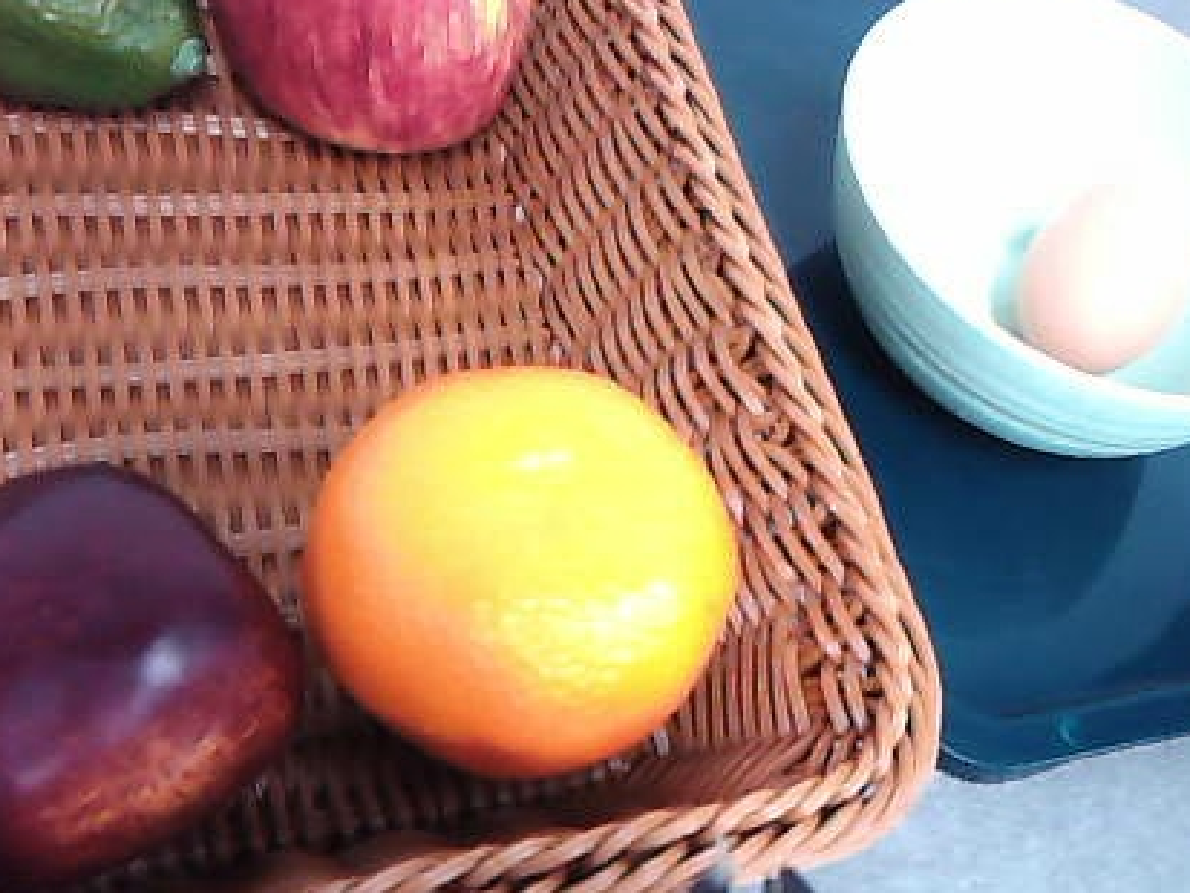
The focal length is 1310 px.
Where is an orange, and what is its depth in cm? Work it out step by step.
Position in the image: (522, 543)
Edge pixels: (329, 472), (705, 660)
Apparent span = sqrt((705 - 329)^2 + (660 - 472)^2) = 420 px
True span ≈ 7.3 cm
Distance = focal length * true span / apparent span = 1310 * 7.3 / 420 = 22.8 cm
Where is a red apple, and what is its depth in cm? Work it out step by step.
Position in the image: (373, 24)
Edge pixels: (220, 30), (525, 30)
Apparent span = 525 - 220 = 305 px
True span ≈ 6.5 cm
Distance = focal length * true span / apparent span = 1310 * 6.5 / 305 = 27.9 cm
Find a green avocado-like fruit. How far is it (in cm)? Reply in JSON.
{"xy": [61, 7], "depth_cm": 26.7}
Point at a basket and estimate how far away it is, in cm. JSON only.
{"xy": [182, 295], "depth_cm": 28.9}
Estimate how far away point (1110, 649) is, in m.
0.33
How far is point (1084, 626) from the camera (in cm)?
33.2
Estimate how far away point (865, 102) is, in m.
0.32
